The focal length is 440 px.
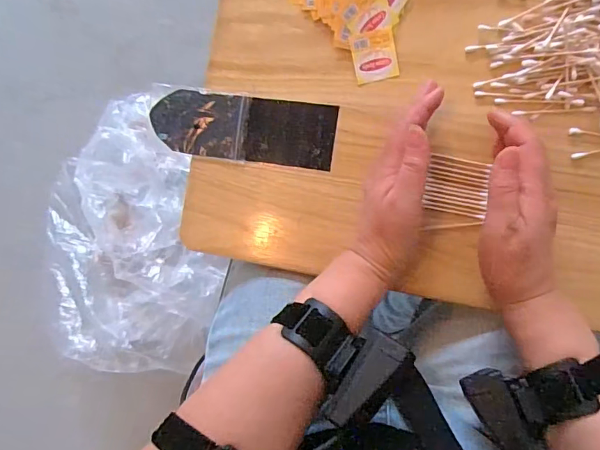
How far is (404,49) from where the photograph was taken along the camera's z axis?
393 mm

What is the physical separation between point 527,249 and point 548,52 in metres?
0.175

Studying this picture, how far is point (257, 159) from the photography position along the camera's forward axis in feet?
1.409

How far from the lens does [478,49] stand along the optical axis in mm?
379

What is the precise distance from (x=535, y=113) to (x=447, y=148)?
0.265 ft

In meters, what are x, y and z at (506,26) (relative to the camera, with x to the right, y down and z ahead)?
(0.180, -0.174, 0.372)

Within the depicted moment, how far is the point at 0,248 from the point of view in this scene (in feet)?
3.080

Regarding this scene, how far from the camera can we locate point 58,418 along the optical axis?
3.205ft

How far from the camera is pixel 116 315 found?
34.04 inches

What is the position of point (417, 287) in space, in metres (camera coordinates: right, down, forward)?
(0.110, 0.058, 0.401)

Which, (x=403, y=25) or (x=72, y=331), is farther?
(x=72, y=331)

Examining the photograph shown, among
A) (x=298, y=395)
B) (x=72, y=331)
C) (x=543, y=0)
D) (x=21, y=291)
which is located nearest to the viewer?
(x=298, y=395)

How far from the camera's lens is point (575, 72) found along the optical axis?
1.159 feet

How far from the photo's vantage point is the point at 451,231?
1.285ft

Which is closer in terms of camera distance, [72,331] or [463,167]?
[463,167]

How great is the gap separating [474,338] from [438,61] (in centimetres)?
26.0

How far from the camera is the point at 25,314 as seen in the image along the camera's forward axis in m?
0.976

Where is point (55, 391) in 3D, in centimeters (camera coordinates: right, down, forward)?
(-51.2, 35.0, 97.5)

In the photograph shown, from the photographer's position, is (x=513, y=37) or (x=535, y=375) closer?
(x=535, y=375)

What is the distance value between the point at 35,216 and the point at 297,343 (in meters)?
0.953

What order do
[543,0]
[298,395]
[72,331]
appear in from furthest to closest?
[72,331] → [543,0] → [298,395]

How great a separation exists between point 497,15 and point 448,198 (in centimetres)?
16.6

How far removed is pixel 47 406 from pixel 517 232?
1021 mm
